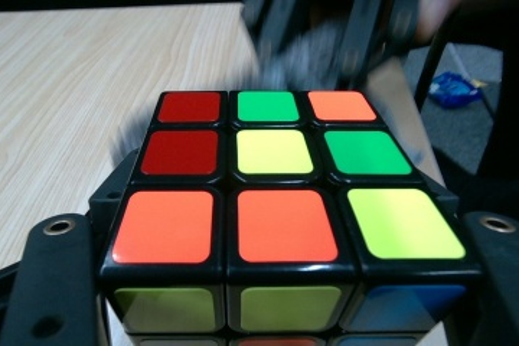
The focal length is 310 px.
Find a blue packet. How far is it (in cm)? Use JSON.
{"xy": [453, 91], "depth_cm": 122.1}
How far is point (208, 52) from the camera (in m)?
0.36
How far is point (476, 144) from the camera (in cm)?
112.2
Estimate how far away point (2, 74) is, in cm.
36.7
